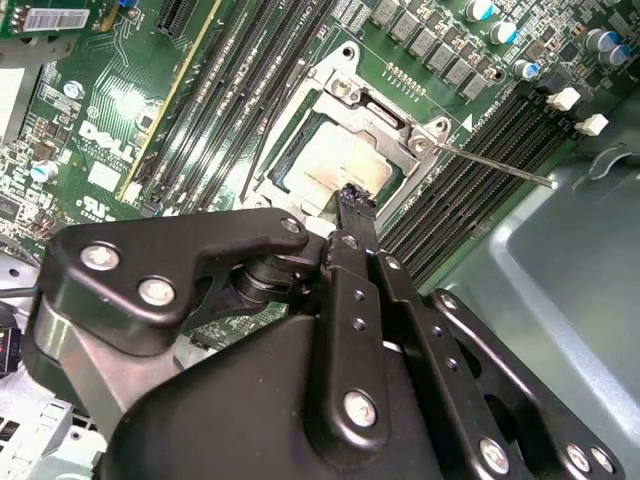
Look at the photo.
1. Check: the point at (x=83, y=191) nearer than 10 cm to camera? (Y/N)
N.
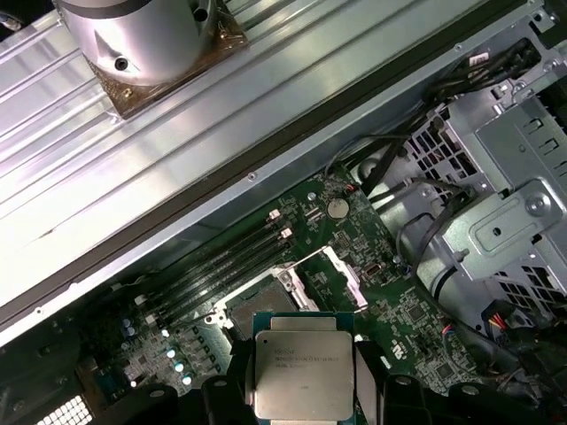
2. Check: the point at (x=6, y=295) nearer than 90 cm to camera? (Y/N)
Y.
